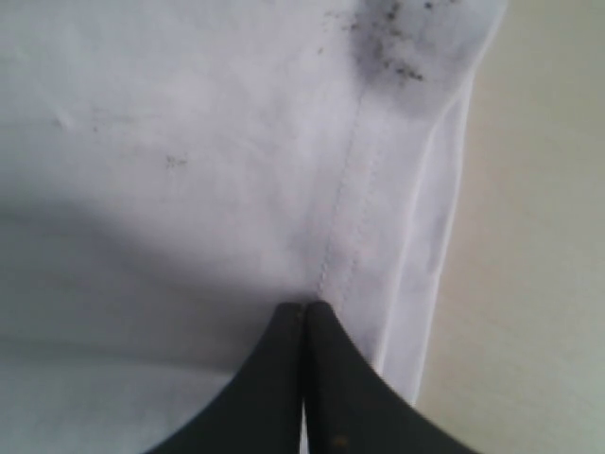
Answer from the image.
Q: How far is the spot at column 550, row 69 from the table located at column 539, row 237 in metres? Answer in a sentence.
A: The Euclidean distance from the spot at column 550, row 69 to the table located at column 539, row 237 measures 0.047 m.
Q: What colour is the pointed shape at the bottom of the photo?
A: Black
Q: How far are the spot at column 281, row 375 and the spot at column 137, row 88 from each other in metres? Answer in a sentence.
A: The distance from the spot at column 281, row 375 to the spot at column 137, row 88 is 0.078 m.
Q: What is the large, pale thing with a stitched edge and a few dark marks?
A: It is a piece of cloth, perhaps a towel or a garment.
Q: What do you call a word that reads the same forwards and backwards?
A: A palindrome
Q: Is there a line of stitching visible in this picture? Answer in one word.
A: Yes
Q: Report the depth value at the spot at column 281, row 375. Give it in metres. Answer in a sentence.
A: In camera coordinates, the spot at column 281, row 375 has a depth of 0.082 m.
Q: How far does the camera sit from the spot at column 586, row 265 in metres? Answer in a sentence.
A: From the look of it, the spot at column 586, row 265 is 0.134 m from the camera.
